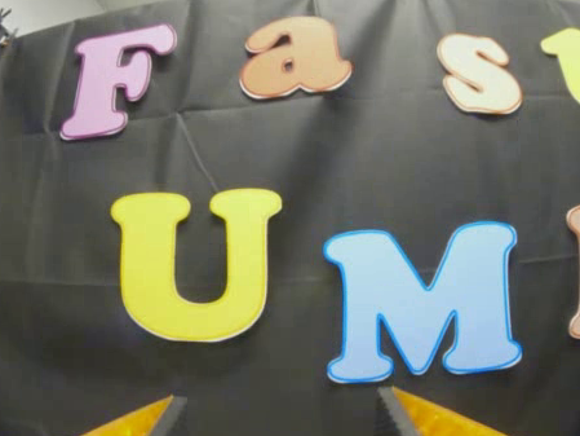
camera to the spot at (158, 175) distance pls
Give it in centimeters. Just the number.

86.6

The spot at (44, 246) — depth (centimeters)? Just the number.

82.3

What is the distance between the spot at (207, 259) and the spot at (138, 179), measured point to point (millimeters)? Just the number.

264

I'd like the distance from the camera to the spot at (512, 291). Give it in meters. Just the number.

0.672

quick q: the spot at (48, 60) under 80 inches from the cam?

Yes.

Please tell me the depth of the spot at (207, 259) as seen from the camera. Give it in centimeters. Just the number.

80.9

